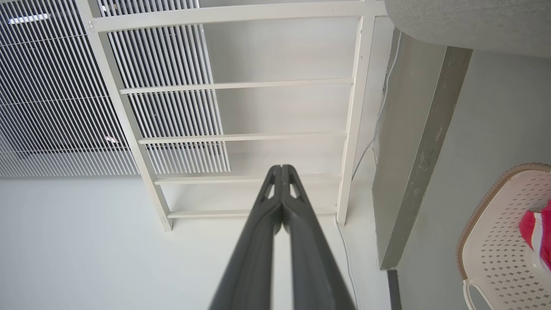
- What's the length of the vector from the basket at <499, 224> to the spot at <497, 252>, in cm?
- About 6.8 cm
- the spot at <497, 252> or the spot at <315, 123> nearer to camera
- The spot at <497, 252>
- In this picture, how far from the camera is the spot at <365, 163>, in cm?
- About 105.3 cm
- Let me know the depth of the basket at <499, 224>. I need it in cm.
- About 36.8 cm
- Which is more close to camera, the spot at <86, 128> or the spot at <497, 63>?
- The spot at <497, 63>
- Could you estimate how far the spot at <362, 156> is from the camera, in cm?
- About 103.7 cm
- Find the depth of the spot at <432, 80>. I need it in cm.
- About 56.3 cm
